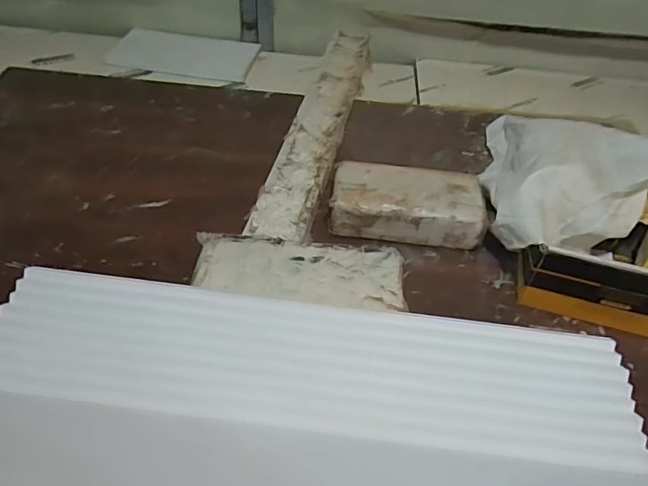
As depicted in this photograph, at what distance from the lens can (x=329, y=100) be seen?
91.4 cm

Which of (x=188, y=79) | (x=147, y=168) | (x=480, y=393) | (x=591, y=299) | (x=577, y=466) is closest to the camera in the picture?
(x=577, y=466)

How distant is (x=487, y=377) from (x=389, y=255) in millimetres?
160

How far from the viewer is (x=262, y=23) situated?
113.3 centimetres

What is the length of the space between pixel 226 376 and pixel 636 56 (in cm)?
119.9

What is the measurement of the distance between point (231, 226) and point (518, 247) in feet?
1.295

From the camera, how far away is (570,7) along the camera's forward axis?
1116 millimetres

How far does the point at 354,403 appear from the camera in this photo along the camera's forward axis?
0.486 m

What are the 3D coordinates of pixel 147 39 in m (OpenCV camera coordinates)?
(-0.421, -0.485, 1.208)

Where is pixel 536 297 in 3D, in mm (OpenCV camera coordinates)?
(266, 68, 636)

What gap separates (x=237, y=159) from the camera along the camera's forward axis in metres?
0.842

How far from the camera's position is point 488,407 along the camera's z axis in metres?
0.473

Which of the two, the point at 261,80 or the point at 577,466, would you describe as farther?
the point at 261,80

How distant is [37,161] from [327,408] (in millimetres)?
642

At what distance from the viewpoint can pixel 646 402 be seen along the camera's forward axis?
0.562 meters

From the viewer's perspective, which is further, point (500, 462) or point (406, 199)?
point (406, 199)

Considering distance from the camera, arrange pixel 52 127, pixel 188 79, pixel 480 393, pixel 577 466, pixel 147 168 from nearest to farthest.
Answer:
1. pixel 577 466
2. pixel 480 393
3. pixel 147 168
4. pixel 52 127
5. pixel 188 79

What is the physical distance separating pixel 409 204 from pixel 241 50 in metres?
0.826

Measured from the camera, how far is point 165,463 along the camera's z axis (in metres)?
0.445

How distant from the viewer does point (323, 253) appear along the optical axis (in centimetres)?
55.2

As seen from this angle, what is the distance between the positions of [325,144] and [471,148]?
0.892 ft

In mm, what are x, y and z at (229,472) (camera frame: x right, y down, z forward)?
(-85, 207, 457)
